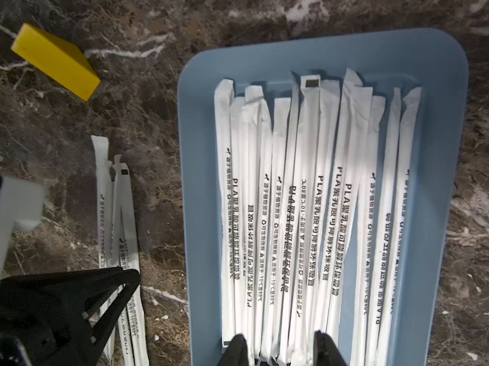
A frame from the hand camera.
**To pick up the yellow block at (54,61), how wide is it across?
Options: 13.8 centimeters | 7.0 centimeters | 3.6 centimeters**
3.6 centimeters

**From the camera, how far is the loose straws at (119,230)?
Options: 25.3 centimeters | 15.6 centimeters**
25.3 centimeters

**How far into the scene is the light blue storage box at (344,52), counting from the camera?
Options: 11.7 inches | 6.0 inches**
6.0 inches

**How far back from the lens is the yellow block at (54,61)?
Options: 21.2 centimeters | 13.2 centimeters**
21.2 centimeters

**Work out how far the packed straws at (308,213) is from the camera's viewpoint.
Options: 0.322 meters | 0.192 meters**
0.192 meters

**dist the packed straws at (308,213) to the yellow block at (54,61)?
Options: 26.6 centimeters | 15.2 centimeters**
26.6 centimeters

